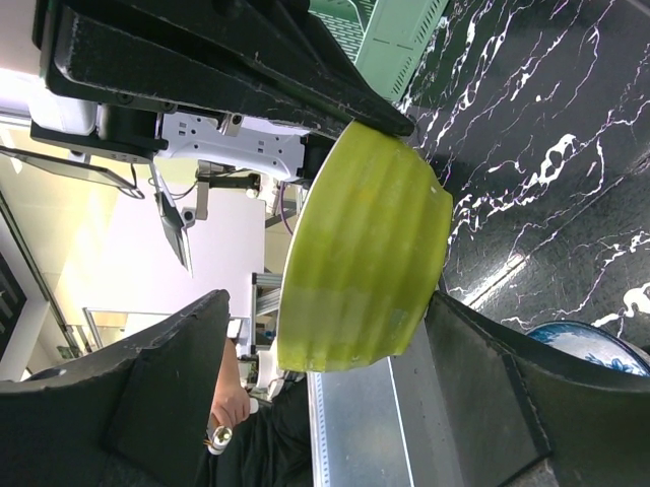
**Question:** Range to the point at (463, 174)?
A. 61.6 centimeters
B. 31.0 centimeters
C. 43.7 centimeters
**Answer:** C

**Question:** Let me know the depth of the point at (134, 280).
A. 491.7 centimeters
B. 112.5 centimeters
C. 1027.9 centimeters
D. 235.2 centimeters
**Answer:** D

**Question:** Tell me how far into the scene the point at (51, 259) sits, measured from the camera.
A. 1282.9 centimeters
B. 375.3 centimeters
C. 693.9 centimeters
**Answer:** B

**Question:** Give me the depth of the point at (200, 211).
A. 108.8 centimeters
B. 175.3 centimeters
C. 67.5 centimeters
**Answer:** A

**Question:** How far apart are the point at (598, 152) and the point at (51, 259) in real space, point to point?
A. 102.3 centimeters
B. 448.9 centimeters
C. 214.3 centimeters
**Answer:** B

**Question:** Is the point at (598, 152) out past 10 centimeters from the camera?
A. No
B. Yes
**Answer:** B

